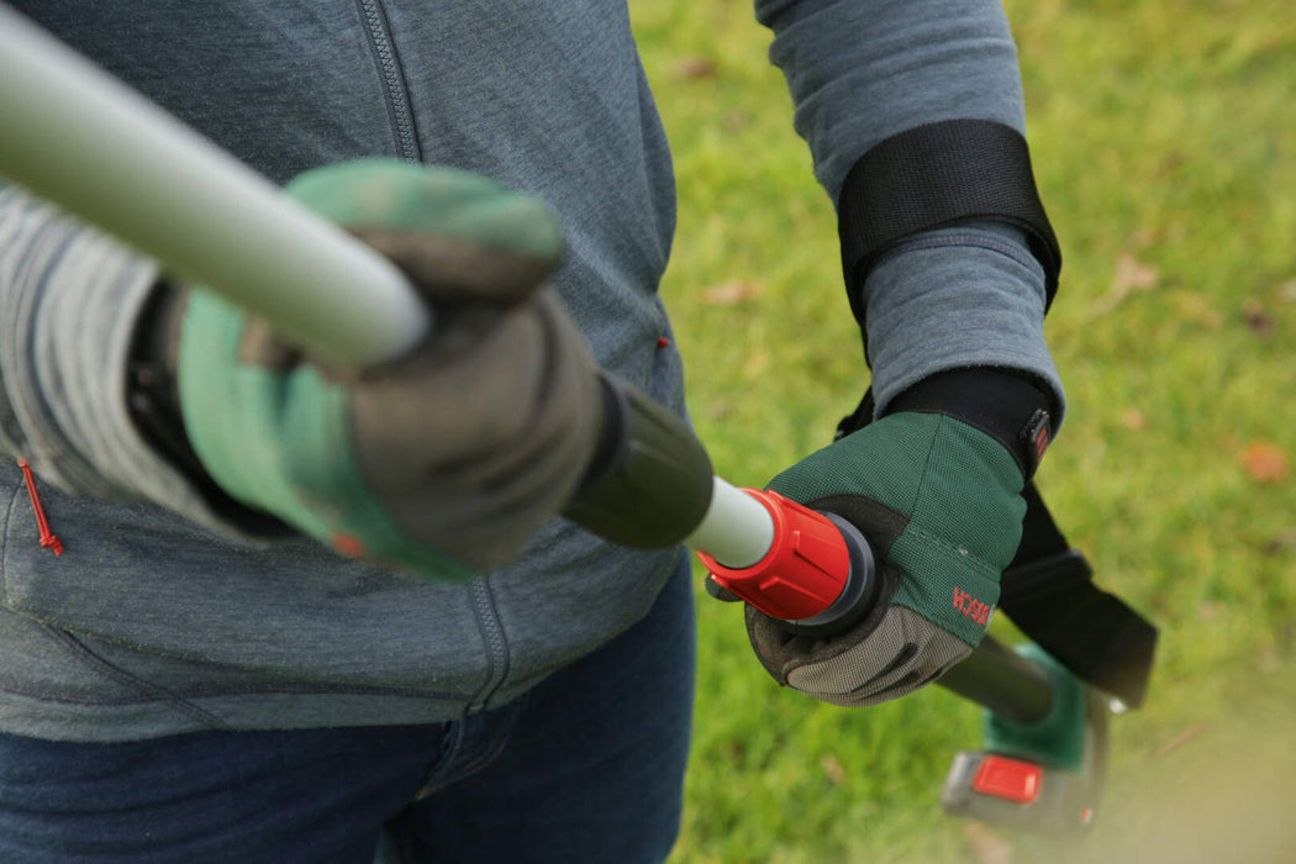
Q: Who's farther from the camera here, the green and gray glove at pixel 421,409 or the glove cuff at pixel 989,409?
a: the green and gray glove
b: the glove cuff
A: b
Q: Could you tell me the width of the green and gray glove at pixel 421,409?
a: 0.126 m
b: 0.069 m
A: a
Q: Give me the range from the camera to the red twist lock.
a: 0.782 m
b: 0.428 m
c: 0.234 m
A: a
Q: The red twist lock: how wide?
a: 0.036 m
b: 0.052 m
A: b
Q: I'm wondering how far the red twist lock at pixel 791,562 is from the green and gray glove at pixel 421,409.
a: 0.261 m
b: 0.407 m
A: a
